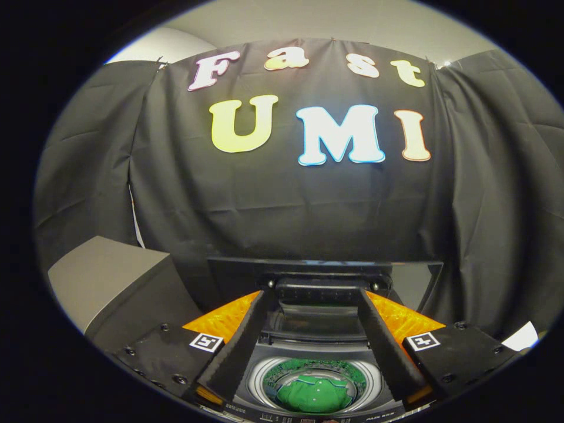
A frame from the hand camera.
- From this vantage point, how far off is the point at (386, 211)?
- Roughly 75.6 cm.
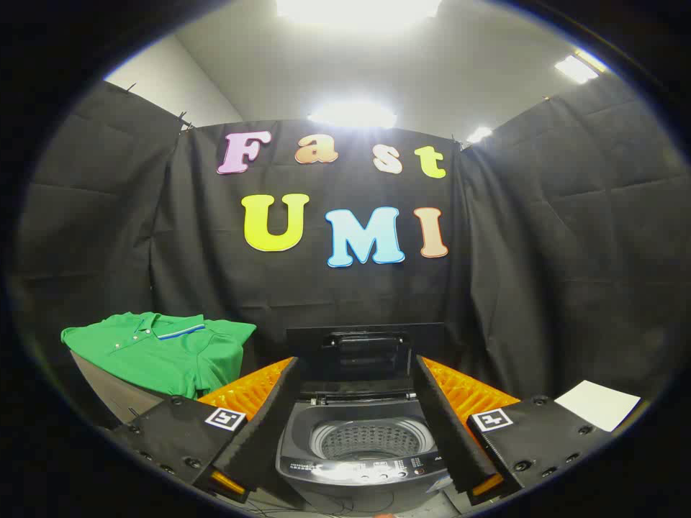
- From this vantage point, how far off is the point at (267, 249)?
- Roughly 106.4 cm.
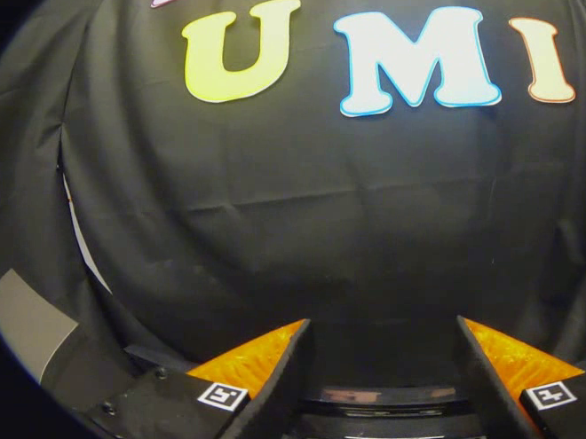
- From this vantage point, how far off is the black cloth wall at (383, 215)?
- Roughly 63.8 cm.
